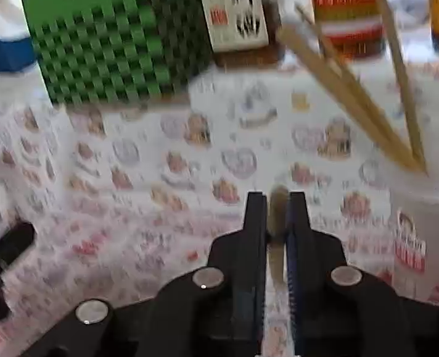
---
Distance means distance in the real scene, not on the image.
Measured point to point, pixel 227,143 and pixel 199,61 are eight centimetres apart.
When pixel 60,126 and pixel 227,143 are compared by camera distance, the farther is pixel 60,126.
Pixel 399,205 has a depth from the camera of twenty-three centimetres.
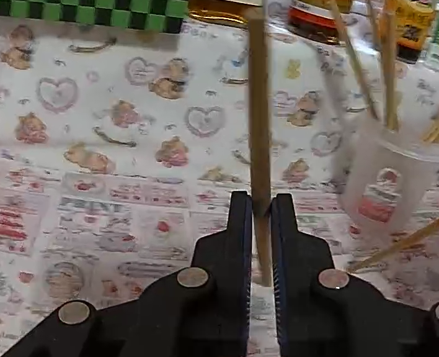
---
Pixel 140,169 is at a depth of thirty-five centimetres.
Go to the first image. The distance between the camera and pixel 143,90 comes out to thirty-four centimetres.
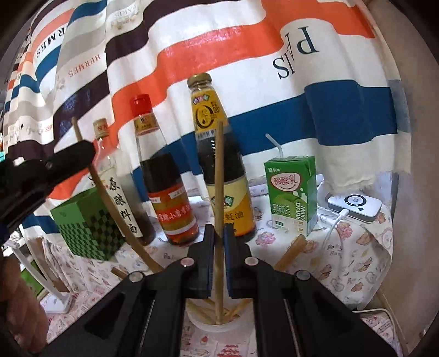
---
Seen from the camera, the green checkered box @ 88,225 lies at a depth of twenty-three centimetres.
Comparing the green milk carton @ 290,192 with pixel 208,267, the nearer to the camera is pixel 208,267.
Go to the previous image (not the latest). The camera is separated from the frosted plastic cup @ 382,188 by thirty-two centimetres.
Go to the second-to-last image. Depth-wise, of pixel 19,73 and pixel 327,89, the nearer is pixel 19,73.
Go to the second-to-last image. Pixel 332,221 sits thirty-five centimetres from the camera.
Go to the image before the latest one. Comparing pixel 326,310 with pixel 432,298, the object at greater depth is pixel 432,298.
